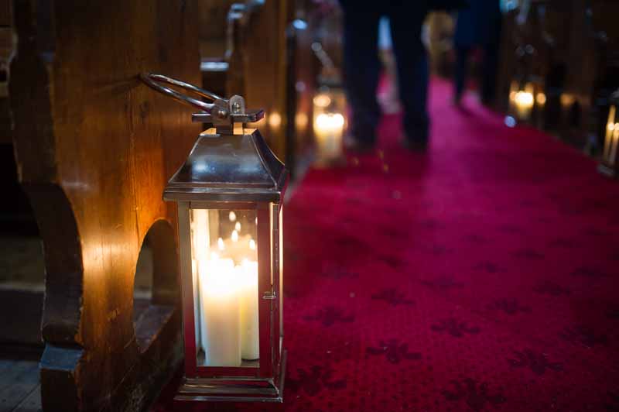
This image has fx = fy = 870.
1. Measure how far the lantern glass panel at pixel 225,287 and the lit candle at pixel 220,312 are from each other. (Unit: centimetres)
3.8 cm.
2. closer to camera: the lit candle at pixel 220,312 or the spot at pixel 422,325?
The lit candle at pixel 220,312.
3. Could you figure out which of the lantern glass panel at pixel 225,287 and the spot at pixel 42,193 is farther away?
The lantern glass panel at pixel 225,287.
